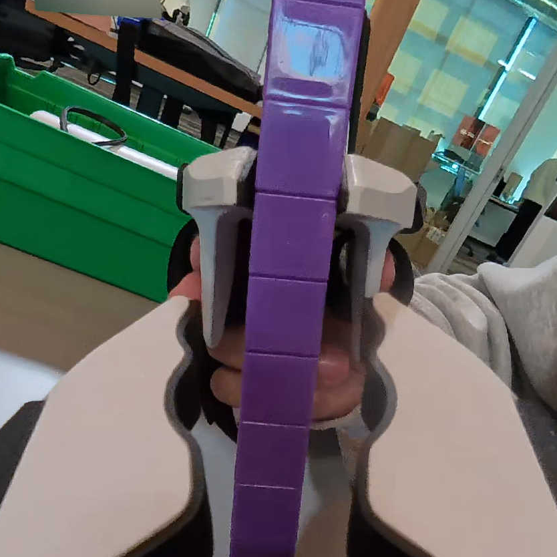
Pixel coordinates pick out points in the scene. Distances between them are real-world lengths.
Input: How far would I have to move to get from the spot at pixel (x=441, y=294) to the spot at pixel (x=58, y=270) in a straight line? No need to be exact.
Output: Straight line: 11 inches.
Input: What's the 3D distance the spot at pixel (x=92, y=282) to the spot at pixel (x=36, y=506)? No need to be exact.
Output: Looks like 15 inches.
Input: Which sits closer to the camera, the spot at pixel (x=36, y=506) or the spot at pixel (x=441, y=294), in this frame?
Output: Looks like the spot at pixel (x=36, y=506).
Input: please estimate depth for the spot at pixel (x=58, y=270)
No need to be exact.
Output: The camera is 17 inches from the spot at pixel (x=58, y=270).
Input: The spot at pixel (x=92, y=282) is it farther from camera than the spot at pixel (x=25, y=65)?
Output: Nope
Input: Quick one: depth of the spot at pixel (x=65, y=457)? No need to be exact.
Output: Maybe 3 inches.
